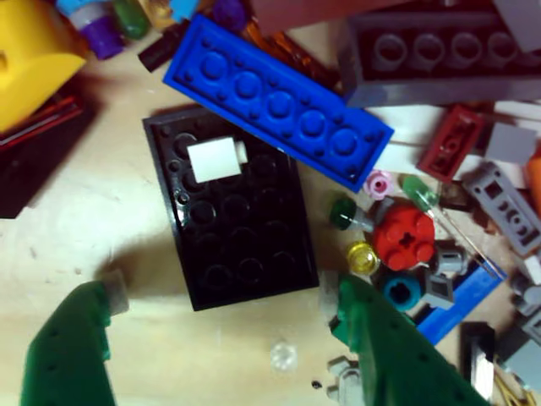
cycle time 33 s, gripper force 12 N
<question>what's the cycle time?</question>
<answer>The cycle time is 33 s.</answer>
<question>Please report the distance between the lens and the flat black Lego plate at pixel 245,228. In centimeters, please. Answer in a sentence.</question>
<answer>The flat black Lego plate at pixel 245,228 is at a depth of 10.0 cm.</answer>
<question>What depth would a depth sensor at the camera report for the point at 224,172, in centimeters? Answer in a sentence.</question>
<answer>The point at 224,172 sits 9.4 cm from the camera.</answer>
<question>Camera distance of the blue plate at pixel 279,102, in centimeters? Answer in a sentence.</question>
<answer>In this image, the depth of the blue plate at pixel 279,102 is roughly 9.0 cm.</answer>
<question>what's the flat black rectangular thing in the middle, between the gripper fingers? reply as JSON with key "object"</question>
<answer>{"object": "black Lego plate"}</answer>
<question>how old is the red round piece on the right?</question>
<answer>Can't tell its age from a photo.</answer>
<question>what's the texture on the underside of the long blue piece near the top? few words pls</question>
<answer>a row of hollow round tubes</answer>
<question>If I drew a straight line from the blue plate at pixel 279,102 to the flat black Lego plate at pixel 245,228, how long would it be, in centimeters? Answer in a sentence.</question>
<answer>The Euclidean distance from the blue plate at pixel 279,102 to the flat black Lego plate at pixel 245,228 measures 4.2 cm.</answer>
